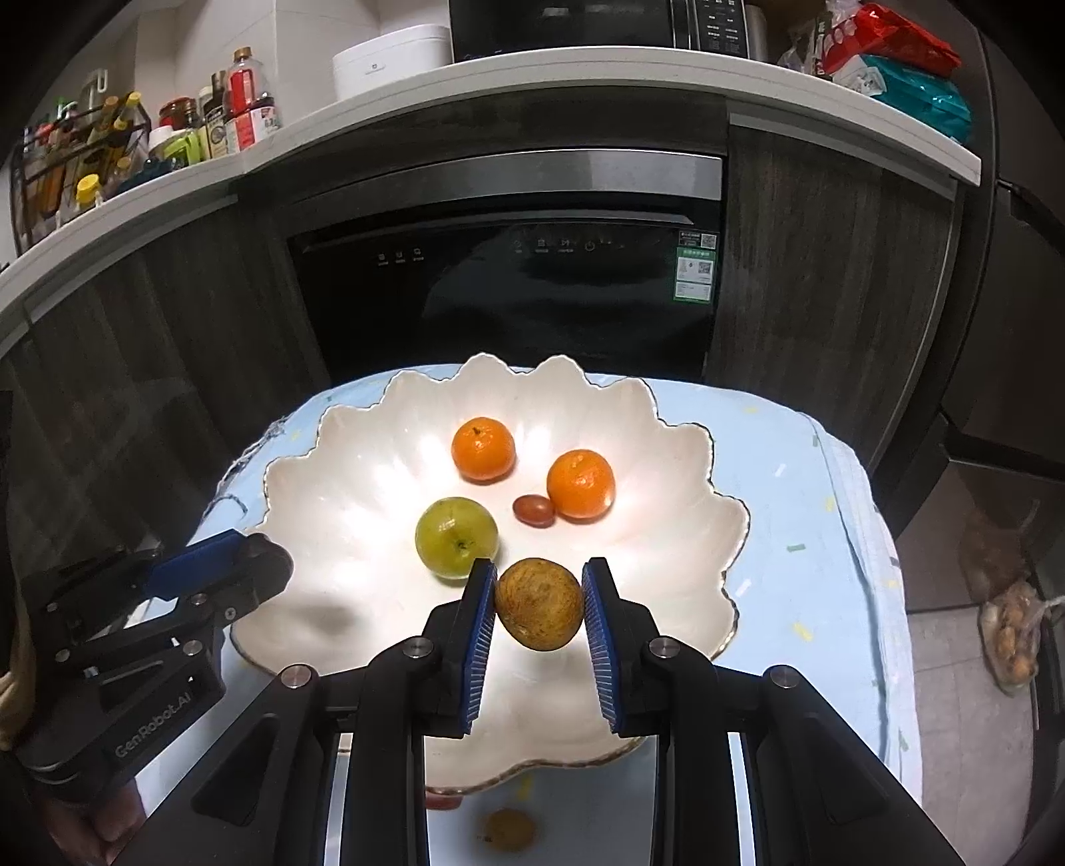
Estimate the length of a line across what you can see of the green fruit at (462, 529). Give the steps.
Physical size ≈ 4.7 cm
Opposite edges: (421, 560), (488, 512)
Size in the image = √((488 - 421)² + (560 - 512)²) = 82 px
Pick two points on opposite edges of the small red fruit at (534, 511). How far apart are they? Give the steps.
Physical size ≈ 2.6 cm
Opposite edges: (513, 511), (554, 511)
Size in the image = 554 - 513 = 41 px
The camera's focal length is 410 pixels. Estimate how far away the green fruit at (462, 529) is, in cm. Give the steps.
Distance from the camera = focal length × physical size / size in the image = 410 × 4.7 / 82 = 23.5 cm
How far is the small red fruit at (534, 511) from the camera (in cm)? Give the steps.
Distance from the camera = focal length × physical size / size in the image = 410 × 2.6 / 41 = 26.0 cm
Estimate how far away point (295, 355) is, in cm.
58.7
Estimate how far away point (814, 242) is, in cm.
32.9
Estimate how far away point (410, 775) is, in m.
0.043
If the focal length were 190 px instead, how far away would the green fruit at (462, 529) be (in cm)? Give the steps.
Distance from the camera = focal length × physical size / size in the image = 190 × 4.7 / 82 = 10.9 cm
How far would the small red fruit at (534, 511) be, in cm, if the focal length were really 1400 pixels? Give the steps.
Distance from the camera = focal length × physical size / size in the image = 1400 × 2.6 / 41 = 88.8 cm
